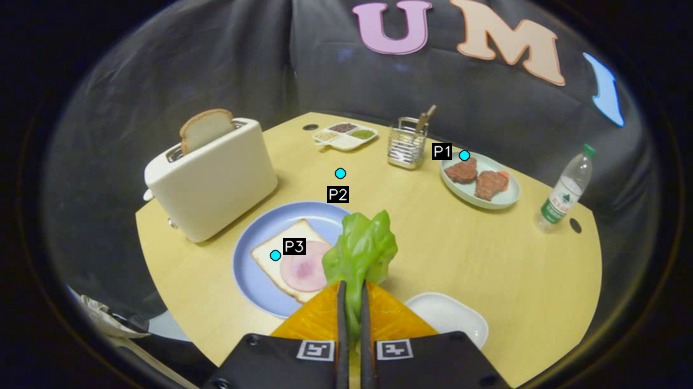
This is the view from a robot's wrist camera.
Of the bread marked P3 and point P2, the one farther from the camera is point P2.
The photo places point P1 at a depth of 476 millimetres.
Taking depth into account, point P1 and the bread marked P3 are 507 millimetres apart.
